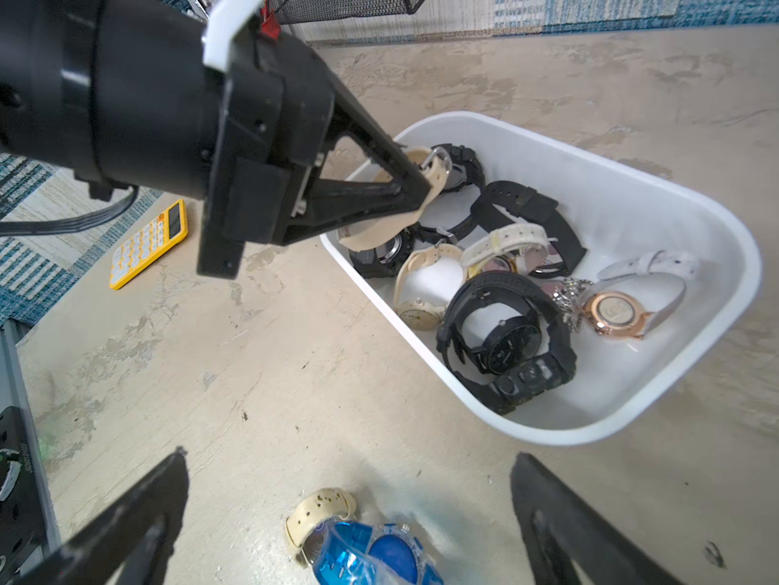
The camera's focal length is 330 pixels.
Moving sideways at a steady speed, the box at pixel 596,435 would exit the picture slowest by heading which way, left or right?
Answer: left
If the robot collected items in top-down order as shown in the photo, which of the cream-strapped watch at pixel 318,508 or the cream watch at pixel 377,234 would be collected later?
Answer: the cream-strapped watch
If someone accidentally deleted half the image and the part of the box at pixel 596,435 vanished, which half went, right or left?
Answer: right
